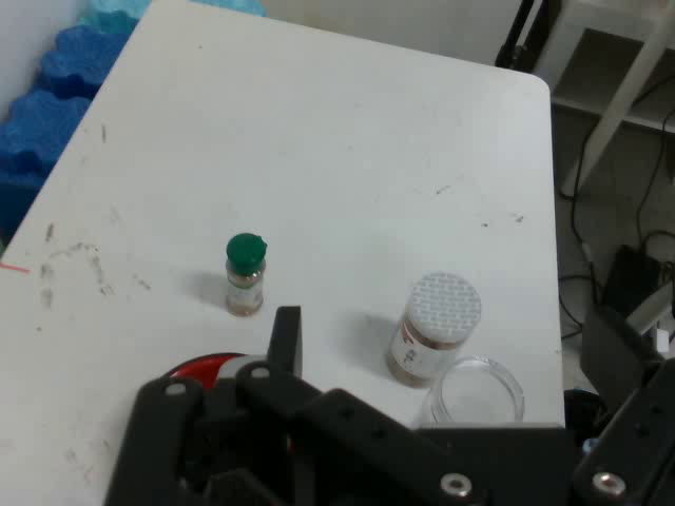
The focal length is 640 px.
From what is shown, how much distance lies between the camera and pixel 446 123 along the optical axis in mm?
872

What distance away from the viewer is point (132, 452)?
109 mm

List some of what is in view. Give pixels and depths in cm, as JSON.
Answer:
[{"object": "bowl", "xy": [200, 366], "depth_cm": 56.7}, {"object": "blue foam", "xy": [54, 73], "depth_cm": 90.8}, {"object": "spice bottle", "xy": [245, 275], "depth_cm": 60.5}]

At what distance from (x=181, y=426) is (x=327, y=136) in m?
0.738

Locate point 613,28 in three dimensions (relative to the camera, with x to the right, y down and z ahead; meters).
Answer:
(0.536, -0.436, 1.256)

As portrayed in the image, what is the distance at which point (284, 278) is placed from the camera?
70.1cm

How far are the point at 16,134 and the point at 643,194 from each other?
4.714ft

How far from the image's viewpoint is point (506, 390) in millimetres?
470

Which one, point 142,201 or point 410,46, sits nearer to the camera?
point 142,201

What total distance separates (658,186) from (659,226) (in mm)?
140

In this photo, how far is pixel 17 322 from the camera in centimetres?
63.6

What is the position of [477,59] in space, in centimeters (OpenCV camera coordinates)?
(28.1, -39.0, 129.7)

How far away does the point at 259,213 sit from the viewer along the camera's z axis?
2.451 ft

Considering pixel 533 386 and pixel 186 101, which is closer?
pixel 533 386

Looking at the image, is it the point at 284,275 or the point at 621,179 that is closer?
the point at 284,275

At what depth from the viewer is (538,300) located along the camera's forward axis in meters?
0.727

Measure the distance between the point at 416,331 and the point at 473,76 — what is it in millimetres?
507

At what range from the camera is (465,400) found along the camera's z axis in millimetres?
472
